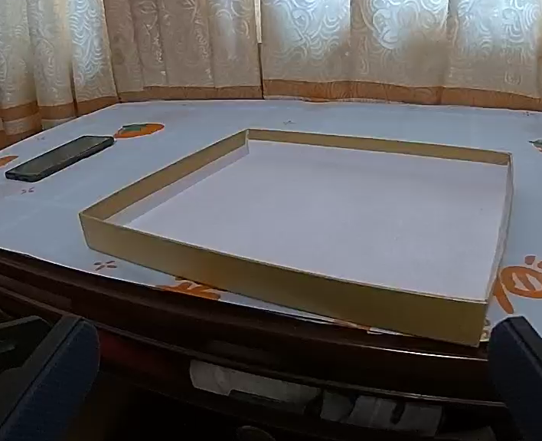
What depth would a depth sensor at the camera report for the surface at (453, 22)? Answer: ~600 millimeters
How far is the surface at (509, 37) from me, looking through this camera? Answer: ~578 millimeters
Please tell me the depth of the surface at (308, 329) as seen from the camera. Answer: ~248 millimeters
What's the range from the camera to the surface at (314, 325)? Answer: ~251 millimeters
